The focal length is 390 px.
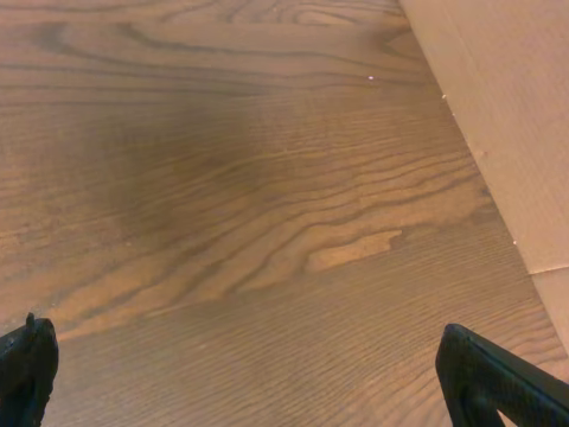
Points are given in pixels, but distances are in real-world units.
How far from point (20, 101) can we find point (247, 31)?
0.25 metres

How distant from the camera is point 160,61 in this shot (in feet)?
1.24

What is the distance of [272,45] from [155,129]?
0.600 ft

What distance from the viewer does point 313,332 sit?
0.34m

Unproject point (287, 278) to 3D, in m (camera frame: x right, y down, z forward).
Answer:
(0.002, 0.058, 0.351)

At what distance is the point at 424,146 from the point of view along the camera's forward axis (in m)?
0.48

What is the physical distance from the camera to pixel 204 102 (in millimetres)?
381

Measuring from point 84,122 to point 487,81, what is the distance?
1.505ft

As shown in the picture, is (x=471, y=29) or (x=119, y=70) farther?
(x=471, y=29)

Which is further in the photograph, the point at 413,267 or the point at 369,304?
the point at 413,267

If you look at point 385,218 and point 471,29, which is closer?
point 385,218

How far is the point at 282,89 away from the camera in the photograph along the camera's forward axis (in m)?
0.43

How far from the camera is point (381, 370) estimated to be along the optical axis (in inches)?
14.13

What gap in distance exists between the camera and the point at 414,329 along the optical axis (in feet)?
1.27

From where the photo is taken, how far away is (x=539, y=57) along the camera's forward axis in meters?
0.44

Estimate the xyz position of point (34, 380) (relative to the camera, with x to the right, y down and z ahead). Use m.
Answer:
(-0.056, 0.038, 0.081)

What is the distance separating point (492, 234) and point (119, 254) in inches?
16.48

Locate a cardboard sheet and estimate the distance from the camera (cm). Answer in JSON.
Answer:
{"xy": [547, 119], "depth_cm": 44.2}
